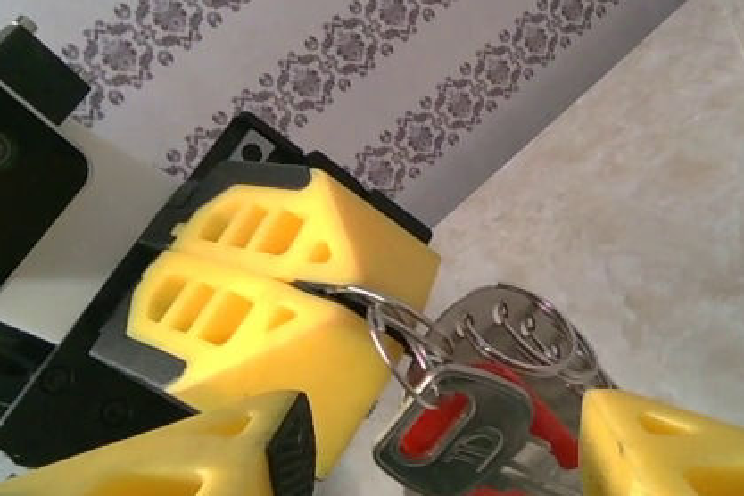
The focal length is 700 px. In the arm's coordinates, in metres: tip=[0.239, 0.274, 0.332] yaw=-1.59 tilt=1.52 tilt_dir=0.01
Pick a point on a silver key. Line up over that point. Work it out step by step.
Silver key: pixel (486, 438)
Spot straight below the gripper: below the image
Gap right in the image ≈ -0.008 m
Gap up in the image ≈ 0.021 m
Image right, in the arm's axes = (cos(yaw), sin(yaw)) = (cos(-1.59), sin(-1.59)) = (-0.019, -1.000)
Image up, in the arm's axes = (-sin(yaw), cos(yaw)) = (1.000, -0.019)
Move = gap right * image right + gap up * image up = -0.008 * (-0.019, -1.000) + 0.021 * (1.000, -0.019) = (0.021, 0.008) m
New position = tip + move = (0.239, 0.274) + (0.021, 0.008) = (0.260, 0.282) m
Length of the move = sqrt(0.021^2 + 0.008^2) = 0.022 m
Already lined up (within 0.02 m)? 0.022 >= 0.02, so no
